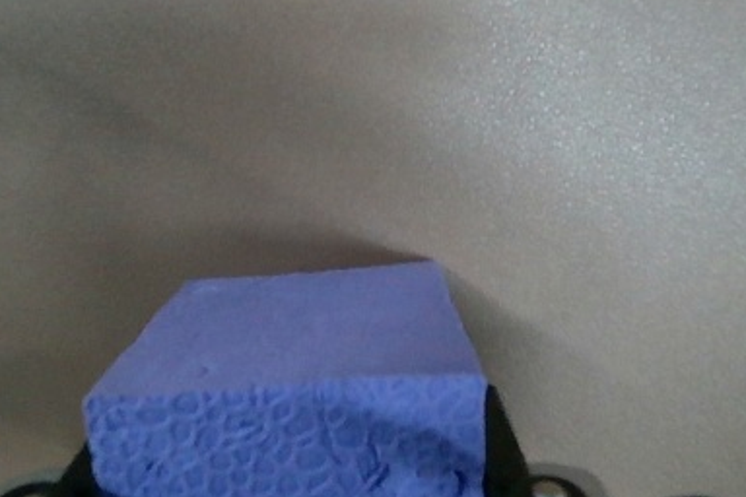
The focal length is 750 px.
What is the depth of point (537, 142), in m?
0.17
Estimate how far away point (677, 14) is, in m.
0.16
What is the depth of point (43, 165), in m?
0.17
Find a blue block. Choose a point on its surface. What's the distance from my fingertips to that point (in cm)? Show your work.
Where the fingertips would meet: at (310, 412), depth ≈ 16.4 cm
Blue block: at (288, 418), depth ≈ 11.4 cm
Forward = object depth − fingertip depth = 11.4 − 16.4 = -5.0 cm
Right of the fingertips ≈ 0.0 cm
Down from the fingertips ≈ -1.7 cm
Total distance = √(forward² + right² + down²) = √((-5.0)² + 0.0² + (-1.7)²) = 5.3 cm
